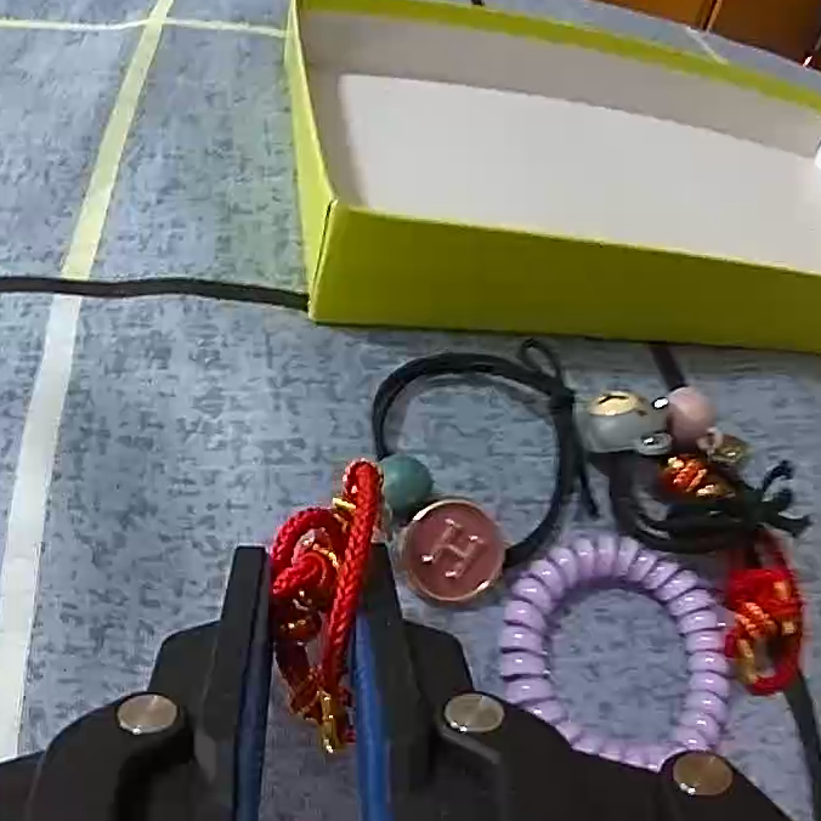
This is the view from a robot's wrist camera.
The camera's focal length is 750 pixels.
> What is the distance between the camera and the round charm at pixel x=454, y=545?
Options: 136 mm | 71 mm
136 mm
> Would a ruler show the round charm at pixel x=454, y=545 as wider than 30 mm?
Options: Yes | No
No
> How far does the camera sit from the teal bead?
Options: 141 mm | 94 mm
141 mm
